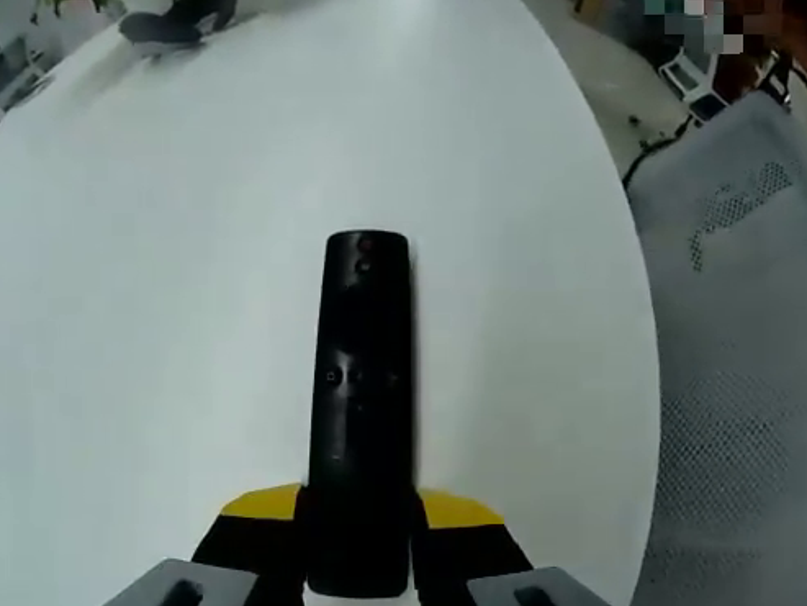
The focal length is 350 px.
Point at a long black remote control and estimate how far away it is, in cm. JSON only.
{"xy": [359, 497], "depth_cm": 10.5}
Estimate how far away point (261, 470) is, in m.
0.130
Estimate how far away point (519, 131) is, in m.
0.213
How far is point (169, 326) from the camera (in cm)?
15.6
